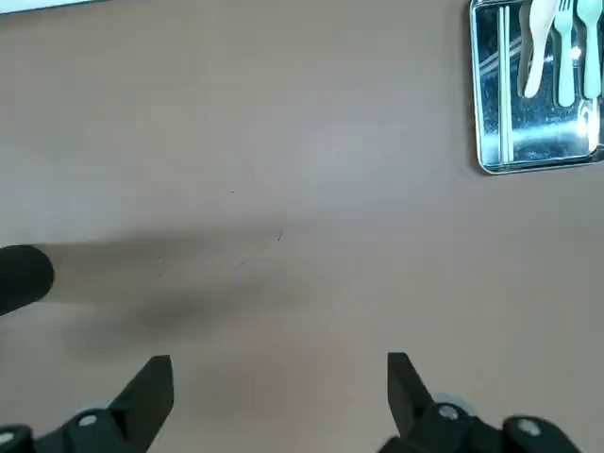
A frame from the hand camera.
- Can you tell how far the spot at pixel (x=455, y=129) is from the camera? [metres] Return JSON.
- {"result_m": 0.553}
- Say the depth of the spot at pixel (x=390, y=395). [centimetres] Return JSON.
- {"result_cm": 13.4}
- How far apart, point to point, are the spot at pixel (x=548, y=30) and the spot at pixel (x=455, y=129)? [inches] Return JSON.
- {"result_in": 7.7}
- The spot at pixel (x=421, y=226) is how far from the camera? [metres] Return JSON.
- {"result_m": 0.569}
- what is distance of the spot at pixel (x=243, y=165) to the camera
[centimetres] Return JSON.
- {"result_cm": 55.9}
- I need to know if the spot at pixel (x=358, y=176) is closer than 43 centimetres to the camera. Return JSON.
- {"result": false}
